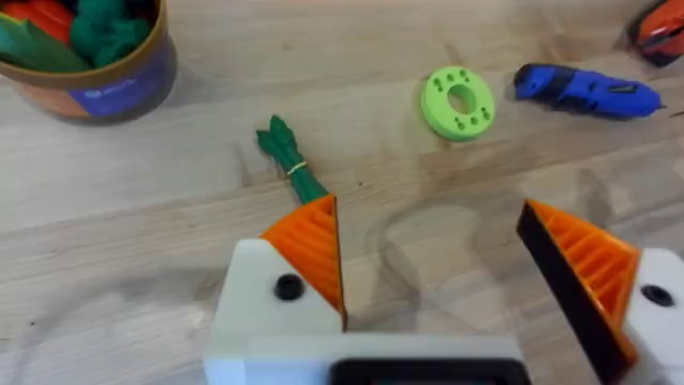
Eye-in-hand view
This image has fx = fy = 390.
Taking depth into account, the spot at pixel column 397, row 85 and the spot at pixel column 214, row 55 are 0.20 m apart.
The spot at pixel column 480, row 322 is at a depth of 0.40 m.
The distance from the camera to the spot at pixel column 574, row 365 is 0.42 m.
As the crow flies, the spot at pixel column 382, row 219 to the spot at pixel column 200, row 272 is 0.18 m.
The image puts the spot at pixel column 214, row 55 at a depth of 0.40 m.
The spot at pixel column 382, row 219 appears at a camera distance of 0.40 m.
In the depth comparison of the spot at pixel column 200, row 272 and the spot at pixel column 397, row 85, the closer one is the spot at pixel column 200, row 272.
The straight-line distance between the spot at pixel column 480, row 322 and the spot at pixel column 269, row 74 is 0.34 m.
